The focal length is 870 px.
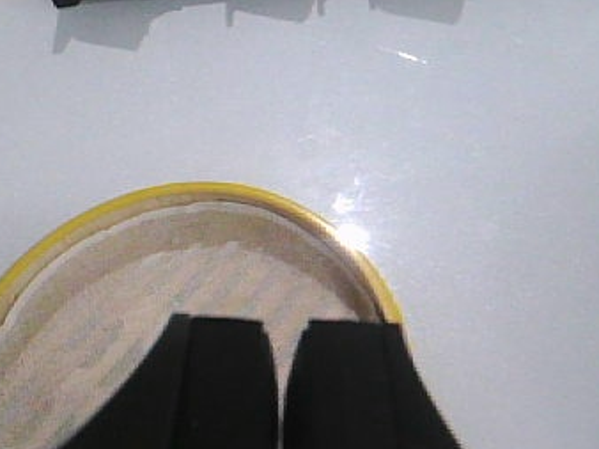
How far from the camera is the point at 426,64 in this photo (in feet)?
1.750

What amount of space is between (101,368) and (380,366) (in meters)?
0.361

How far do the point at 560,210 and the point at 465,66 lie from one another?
0.111 metres

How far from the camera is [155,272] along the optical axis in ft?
1.515

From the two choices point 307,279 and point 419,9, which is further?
point 419,9

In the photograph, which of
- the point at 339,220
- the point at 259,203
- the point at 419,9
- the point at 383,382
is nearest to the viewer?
the point at 383,382

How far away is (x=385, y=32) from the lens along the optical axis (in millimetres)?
550

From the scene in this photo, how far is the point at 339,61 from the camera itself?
54.5 centimetres

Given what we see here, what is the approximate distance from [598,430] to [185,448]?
37.0cm

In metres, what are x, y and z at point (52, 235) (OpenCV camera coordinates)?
(-0.126, 0.005, 0.443)

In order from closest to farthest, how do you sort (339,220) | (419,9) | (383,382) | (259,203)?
(383,382)
(259,203)
(339,220)
(419,9)

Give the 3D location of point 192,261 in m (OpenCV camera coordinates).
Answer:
(-0.057, 0.020, 0.462)

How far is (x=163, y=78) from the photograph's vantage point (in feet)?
1.837

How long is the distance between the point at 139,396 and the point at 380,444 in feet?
0.083

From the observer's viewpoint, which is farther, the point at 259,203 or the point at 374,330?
the point at 259,203

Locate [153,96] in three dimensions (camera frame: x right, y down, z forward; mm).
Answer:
(-94, -82, 554)

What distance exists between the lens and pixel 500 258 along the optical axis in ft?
1.530

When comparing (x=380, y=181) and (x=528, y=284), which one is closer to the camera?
(x=528, y=284)

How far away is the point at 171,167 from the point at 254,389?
43.9 cm

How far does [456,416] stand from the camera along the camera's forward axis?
0.431 m

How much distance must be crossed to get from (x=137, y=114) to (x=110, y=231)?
118 millimetres

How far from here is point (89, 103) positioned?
559 mm

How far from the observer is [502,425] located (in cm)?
42.5
